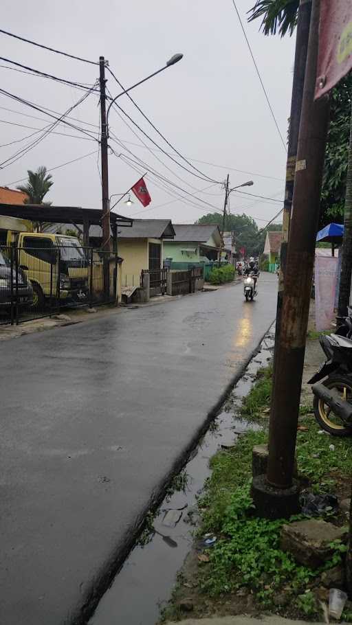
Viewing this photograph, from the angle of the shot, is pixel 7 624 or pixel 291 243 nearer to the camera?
pixel 7 624

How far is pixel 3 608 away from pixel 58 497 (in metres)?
1.16

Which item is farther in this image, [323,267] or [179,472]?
[323,267]

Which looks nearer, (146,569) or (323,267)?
(146,569)

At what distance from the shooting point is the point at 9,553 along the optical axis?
2.86 metres

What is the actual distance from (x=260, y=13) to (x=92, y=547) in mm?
8182

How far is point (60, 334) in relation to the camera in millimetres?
11414

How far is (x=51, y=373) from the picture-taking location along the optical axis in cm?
743

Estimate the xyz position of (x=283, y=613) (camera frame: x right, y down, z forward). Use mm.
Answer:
(537, 1504, 2350)

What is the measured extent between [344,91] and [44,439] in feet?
30.8

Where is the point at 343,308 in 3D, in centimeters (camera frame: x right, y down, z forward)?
(307, -8, 864)

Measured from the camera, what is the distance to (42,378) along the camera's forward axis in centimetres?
711

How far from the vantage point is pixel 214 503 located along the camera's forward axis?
140 inches

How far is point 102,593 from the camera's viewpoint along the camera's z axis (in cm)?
260

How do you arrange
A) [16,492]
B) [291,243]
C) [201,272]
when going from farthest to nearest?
[201,272] → [16,492] → [291,243]

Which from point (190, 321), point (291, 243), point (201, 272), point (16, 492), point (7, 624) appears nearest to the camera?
point (7, 624)

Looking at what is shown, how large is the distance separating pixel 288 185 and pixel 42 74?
42.1 feet

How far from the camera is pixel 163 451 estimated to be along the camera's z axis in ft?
14.9

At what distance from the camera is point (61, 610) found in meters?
2.40

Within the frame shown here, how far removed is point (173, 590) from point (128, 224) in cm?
1990

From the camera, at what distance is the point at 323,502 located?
3.24 metres

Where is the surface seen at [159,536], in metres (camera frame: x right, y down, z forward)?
(-0.12, 1.54, 3.24)

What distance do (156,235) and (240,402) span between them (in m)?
22.6
